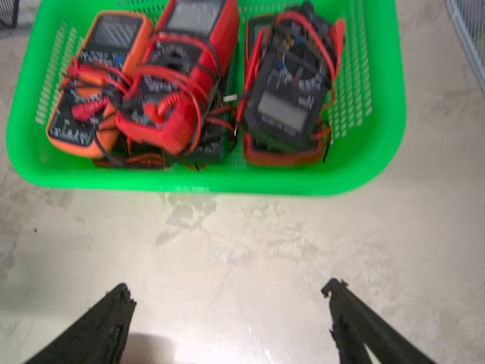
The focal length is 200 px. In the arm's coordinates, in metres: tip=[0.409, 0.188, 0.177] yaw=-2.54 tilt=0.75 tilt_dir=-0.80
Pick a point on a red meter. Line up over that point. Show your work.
Red meter: at (168, 97)
Spot straight below the gripper: (251, 264)
Offset right in the picture ≈ -0.059 m
Offset up in the picture ≈ 0.134 m
Picture right, in the arm's axes = (cos(yaw), sin(yaw)) = (cos(-2.54), sin(-2.54)) = (-0.824, -0.566)
Picture up, in the arm's axes = (-sin(yaw), cos(yaw)) = (0.566, -0.824)
Move = offset right × picture right + offset up × picture up = -0.059 × (-0.824, -0.566) + 0.134 × (0.566, -0.824) = (0.124, -0.077) m
Target = tip + move = (0.409, 0.188) + (0.124, -0.077) = (0.533, 0.111) m
Length of the move = √(0.124² + (-0.077)²) = 0.146 m
Lined up to begin with (within 0.02 m)? 0.146 ≥ 0.02, so no
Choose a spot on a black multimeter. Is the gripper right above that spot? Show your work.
Black multimeter: at (292, 84)
Spot straight below the gripper: (251, 264)
Offset right in the picture ≈ 0.046 m
Offset up in the picture ≈ 0.152 m
Picture right, in the arm's axes = (cos(yaw), sin(yaw)) = (cos(-2.54), sin(-2.54)) = (-0.824, -0.566)
Picture up, in the arm's axes = (-sin(yaw), cos(yaw)) = (0.566, -0.824)
Move = offset right × picture right + offset up × picture up = 0.046 × (-0.824, -0.566) + 0.152 × (0.566, -0.824) = (0.048, -0.151) m
Target = tip + move = (0.409, 0.188) + (0.048, -0.151) = (0.457, 0.037) m
Length of the move = √(0.048² + (-0.151)²) = 0.158 m
Lined up (within 0.02 m)? 0.158 ≥ 0.02, so no
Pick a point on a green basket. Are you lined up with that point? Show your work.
Green basket: at (366, 115)
Spot straight below the gripper: (251, 264)
Offset right in the picture ≈ 0.108 m
Offset up in the picture ≈ 0.121 m
Picture right, in the arm's axes = (cos(yaw), sin(yaw)) = (cos(-2.54), sin(-2.54)) = (-0.824, -0.566)
Picture up, in the arm's axes = (-sin(yaw), cos(yaw)) = (0.566, -0.824)
Move = offset right × picture right + offset up × picture up = 0.108 × (-0.824, -0.566) + 0.121 × (0.566, -0.824) = (-0.021, -0.161) m
Target = tip + move = (0.409, 0.188) + (-0.021, -0.161) = (0.388, 0.027) m
Length of the move = √((-0.021)² + (-0.161)²) = 0.162 m
Lined up (within 0.02 m)? 0.162 ≥ 0.02, so no
